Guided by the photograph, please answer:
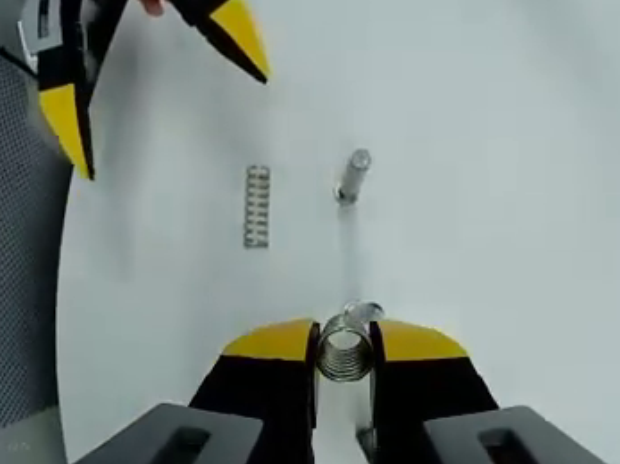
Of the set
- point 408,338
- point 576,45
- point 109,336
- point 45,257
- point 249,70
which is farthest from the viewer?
point 576,45

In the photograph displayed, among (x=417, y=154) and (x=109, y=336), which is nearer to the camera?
(x=109, y=336)

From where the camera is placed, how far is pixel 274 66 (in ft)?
0.906

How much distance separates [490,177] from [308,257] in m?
0.149

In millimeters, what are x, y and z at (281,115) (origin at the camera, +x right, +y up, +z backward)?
(-21, 85, -265)

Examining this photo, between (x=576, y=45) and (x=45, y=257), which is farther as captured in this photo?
(x=576, y=45)

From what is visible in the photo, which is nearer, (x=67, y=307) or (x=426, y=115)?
(x=67, y=307)

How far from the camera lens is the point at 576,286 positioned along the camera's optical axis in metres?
0.242

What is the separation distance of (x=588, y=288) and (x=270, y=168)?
0.266 metres

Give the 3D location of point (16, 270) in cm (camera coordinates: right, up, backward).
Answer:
(-21.9, -4.1, -22.1)

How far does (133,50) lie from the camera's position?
0.275 m

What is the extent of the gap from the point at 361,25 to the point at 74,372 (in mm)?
358

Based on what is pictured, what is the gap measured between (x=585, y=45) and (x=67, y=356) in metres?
0.573

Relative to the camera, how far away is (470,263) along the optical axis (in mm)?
245

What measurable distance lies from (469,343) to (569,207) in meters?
0.142

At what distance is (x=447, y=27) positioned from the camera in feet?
0.975

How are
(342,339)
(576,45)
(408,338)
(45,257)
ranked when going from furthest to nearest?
1. (576,45)
2. (45,257)
3. (342,339)
4. (408,338)

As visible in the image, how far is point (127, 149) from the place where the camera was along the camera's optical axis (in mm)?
253

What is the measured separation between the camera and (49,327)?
0.247 m

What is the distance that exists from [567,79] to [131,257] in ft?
1.365

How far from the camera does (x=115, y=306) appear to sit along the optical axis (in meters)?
0.225

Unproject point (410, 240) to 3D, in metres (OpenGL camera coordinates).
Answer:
(0.066, -0.006, -0.247)

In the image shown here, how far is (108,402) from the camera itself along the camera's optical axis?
0.209 meters
